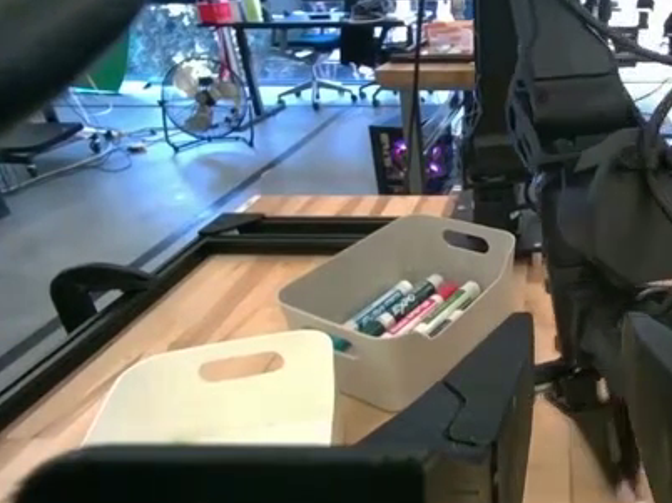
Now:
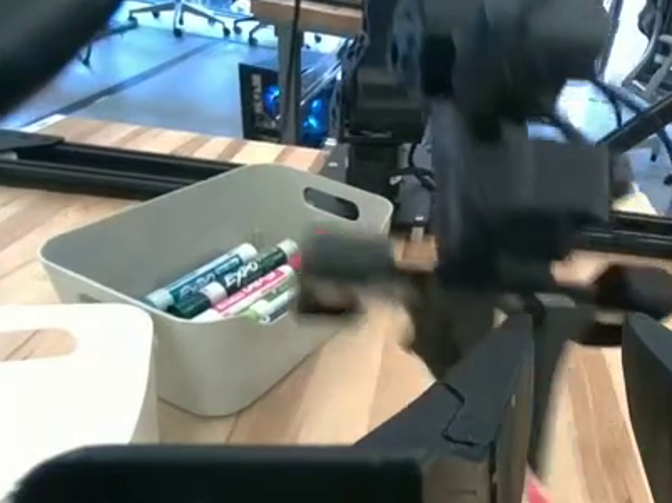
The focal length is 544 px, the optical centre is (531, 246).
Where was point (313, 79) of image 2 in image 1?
[432, 129]
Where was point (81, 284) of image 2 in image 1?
[305, 318]
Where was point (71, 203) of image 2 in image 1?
[276, 261]
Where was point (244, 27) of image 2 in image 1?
[368, 91]
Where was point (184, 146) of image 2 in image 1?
[345, 207]
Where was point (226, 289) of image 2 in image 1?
[394, 317]
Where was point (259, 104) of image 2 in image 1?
[389, 158]
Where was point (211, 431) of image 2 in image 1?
hidden
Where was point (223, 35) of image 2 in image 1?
[351, 102]
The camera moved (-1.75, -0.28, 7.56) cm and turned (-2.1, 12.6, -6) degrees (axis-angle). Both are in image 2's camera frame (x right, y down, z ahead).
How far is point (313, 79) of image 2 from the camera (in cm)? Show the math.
Same point in image 1: (432, 129)
Lens distortion: small
Corrected for the turn = (432, 129) rotated by (2.1, -12.6, 6) degrees = (315, 82)
Disparity in y = 82 − 79 = 3 px, too small to triangulate
Depth by eye ≈ 212.4 cm
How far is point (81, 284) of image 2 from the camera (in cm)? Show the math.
Same point in image 1: (305, 318)
Lens distortion: too large to triangulate
Depth by eye ≈ 30.4 cm
